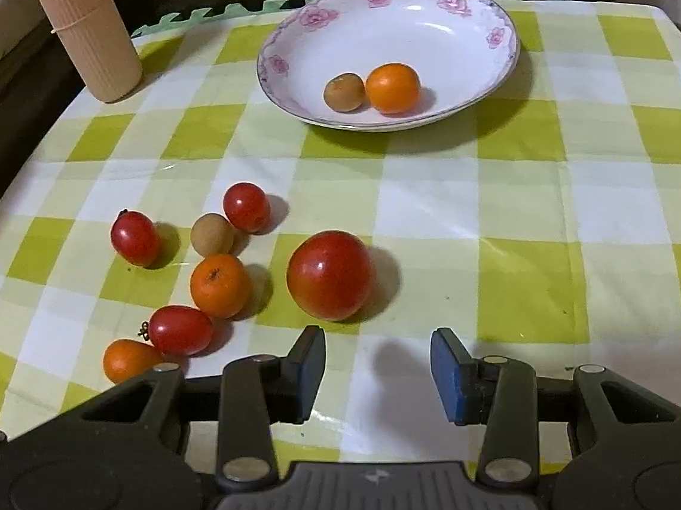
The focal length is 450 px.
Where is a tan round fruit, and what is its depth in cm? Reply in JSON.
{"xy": [211, 236], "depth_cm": 23.4}
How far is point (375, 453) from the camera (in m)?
0.180
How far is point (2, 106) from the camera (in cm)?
31.3
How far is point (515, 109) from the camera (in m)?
0.278
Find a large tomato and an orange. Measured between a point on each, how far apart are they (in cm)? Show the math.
Large tomato: at (330, 273), depth ≈ 19.3 cm
Orange: at (390, 85), depth ≈ 25.9 cm
Difference in the image plane ≈ 11.1 cm
Depth difference = 25.9 - 19.3 = 6.6 cm
Straight-line distance = √(difference in the image plane² + depth difference²) = √(11.1² + 6.6²) = 12.9 cm
